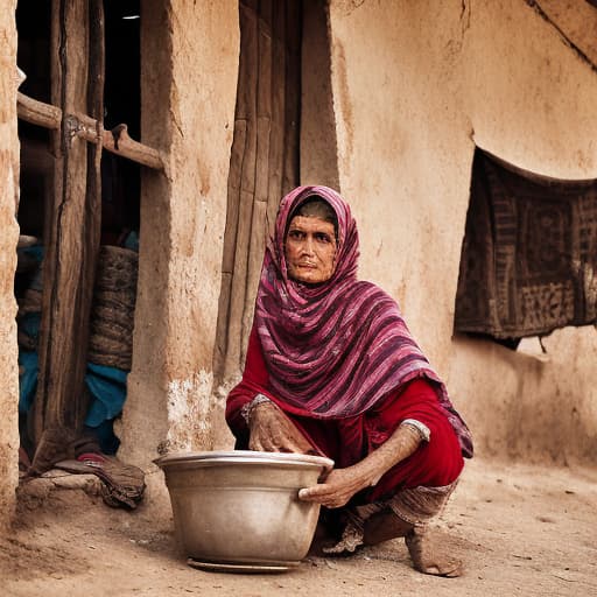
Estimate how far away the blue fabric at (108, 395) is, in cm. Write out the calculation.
Opposite edges: (98, 364), (94, 428)
Physical span ≈ 23.0 cm
Span in pixels = sqrt((98 - 94)^2 + (428 - 364)^2) = 64 px
Focal length ≈ 1170 px
Distance from the camera = focal length * physical span / span in pixels = 1170 * 23.0 / 64 = 420.5 cm
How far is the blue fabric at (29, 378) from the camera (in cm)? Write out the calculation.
Opposite edges: (27, 350), (26, 413)
Physical span ≈ 21.5 cm
Span in pixels = sqrt((27 - 26)^2 + (413 - 350)^2) = 63 px
Distance from the camera = focal length * physical span / span in pixels = 1170 * 21.5 / 63 = 399.3 cm
